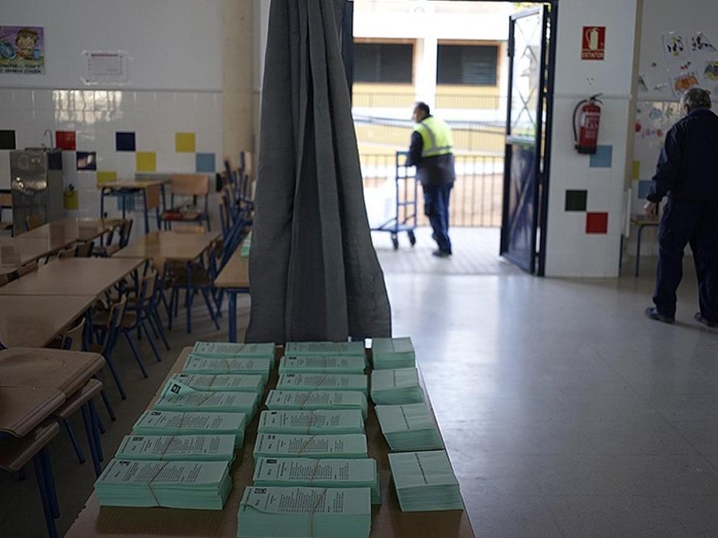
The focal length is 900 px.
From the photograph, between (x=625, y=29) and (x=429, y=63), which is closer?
(x=625, y=29)

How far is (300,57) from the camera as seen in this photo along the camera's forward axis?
315cm

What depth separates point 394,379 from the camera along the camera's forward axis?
2886 mm

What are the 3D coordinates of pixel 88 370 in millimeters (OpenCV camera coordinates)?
(-1063, 398, 3586)

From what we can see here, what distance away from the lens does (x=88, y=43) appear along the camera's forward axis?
30.1 ft

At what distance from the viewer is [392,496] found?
2229mm

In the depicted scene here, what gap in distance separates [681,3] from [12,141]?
7124mm

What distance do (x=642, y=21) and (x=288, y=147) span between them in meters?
7.28

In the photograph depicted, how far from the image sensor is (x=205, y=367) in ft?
9.68

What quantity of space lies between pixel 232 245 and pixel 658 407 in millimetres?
3505

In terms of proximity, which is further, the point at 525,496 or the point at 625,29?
the point at 625,29

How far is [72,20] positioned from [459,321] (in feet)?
16.8

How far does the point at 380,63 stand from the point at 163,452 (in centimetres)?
2246

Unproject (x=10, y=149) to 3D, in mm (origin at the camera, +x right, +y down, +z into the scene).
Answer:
(-3576, -1230, 9410)

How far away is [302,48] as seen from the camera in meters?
3.15

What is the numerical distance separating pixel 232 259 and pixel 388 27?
13146mm

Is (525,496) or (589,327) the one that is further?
(589,327)

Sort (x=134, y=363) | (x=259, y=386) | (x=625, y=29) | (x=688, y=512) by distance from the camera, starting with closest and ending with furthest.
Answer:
1. (x=259, y=386)
2. (x=688, y=512)
3. (x=134, y=363)
4. (x=625, y=29)

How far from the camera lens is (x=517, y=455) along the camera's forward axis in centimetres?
441

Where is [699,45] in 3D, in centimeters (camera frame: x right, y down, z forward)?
(363, -238, 950)

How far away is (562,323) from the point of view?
23.1 feet

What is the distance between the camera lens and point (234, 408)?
261cm

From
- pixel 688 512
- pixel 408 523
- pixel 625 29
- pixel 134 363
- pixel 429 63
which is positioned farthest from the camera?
pixel 429 63
